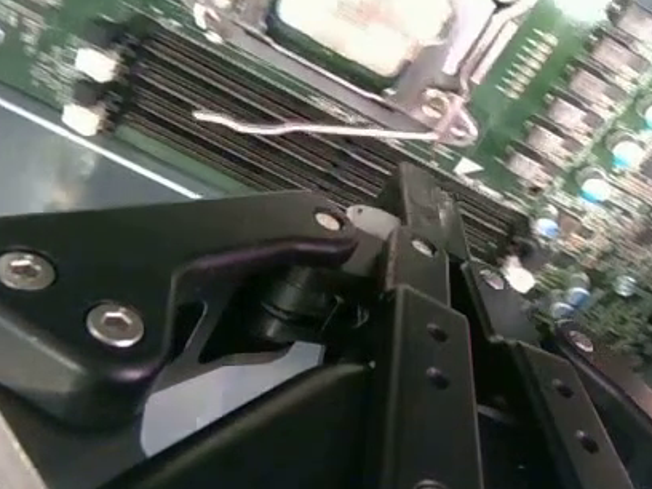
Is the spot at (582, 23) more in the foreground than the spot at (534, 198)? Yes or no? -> yes
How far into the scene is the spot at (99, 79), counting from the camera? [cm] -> It's 19.2 centimetres away.
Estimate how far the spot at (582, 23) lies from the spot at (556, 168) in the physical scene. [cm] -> Somewhere around 4.7 centimetres.
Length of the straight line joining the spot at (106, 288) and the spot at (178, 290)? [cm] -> roughly 1.0 centimetres
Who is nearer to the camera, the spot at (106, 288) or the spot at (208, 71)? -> Closer: the spot at (106, 288)
